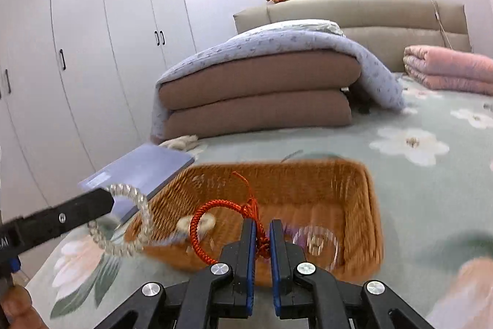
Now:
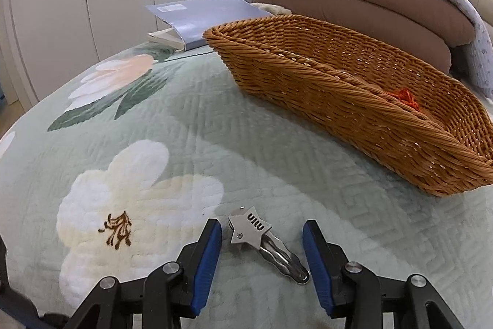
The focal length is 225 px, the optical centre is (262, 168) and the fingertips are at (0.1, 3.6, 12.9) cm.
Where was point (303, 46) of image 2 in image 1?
[207, 191]
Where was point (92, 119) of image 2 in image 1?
[81, 308]
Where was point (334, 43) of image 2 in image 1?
[227, 181]
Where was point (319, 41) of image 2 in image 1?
[216, 185]
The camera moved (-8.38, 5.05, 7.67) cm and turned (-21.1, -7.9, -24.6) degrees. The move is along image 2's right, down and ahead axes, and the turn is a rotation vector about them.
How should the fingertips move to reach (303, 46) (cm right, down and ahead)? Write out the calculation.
Same point in image 1: (207, 191)
Lens distortion: too large to triangulate
Depth by eye ≈ 28.2 cm
Right of the camera ≈ 5.8 cm
Down from the camera ≈ -17.2 cm
Offset = (right, down, depth) - fingertips = (5.8, -17.2, 28.2) - (0.1, 3.6, 12.9) = (5.7, -20.8, 15.3) cm
Is that point where the fingertips would close? no
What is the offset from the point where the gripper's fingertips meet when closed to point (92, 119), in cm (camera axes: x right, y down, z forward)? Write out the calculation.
Same point in image 1: (81, 308)
Lens distortion: too large to triangulate
Depth by eye ≈ 19.1 cm
Right of the camera ≈ -18.8 cm
Down from the camera ≈ -5.3 cm
Offset = (right, down, depth) - fingertips = (-18.8, -5.3, 19.1) - (0.1, 3.6, 12.9) = (-18.9, -8.9, 6.2) cm
Is that point where the fingertips would close? no
